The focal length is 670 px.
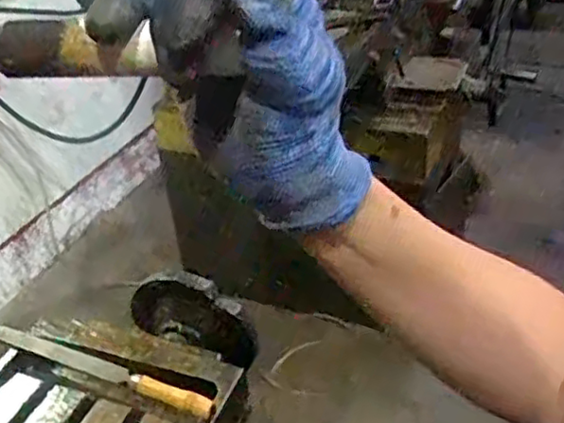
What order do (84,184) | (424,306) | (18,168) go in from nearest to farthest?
(424,306)
(18,168)
(84,184)

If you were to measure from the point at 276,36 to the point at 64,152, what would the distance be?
2097 millimetres

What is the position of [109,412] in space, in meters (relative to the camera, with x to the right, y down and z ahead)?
(-0.155, 0.180, 0.597)

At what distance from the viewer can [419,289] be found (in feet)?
1.13

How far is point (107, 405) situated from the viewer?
603 millimetres

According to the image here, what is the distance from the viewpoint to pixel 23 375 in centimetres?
64.0

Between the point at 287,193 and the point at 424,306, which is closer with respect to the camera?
the point at 287,193

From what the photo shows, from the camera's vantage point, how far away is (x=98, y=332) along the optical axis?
2.213 feet

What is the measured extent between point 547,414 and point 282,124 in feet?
0.75

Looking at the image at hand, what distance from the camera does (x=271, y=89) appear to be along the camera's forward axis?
25.3 centimetres

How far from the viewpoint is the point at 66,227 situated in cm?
228.2

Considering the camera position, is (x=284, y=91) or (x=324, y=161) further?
(x=324, y=161)

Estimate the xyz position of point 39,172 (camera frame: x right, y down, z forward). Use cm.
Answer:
(-83.8, -13.4, 228.2)

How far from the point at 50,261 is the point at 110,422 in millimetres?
1770

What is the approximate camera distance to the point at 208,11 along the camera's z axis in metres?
0.24

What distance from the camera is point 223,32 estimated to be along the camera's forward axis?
0.788ft

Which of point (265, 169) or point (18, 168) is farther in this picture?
point (18, 168)

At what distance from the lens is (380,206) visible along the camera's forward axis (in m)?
0.31

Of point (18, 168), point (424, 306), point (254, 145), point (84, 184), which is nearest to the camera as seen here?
point (254, 145)

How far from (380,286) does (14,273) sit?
1996 mm

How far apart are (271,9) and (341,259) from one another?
0.14 metres

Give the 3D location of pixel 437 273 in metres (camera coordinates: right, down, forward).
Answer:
(0.079, 0.031, 0.348)

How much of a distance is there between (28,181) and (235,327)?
1564 mm
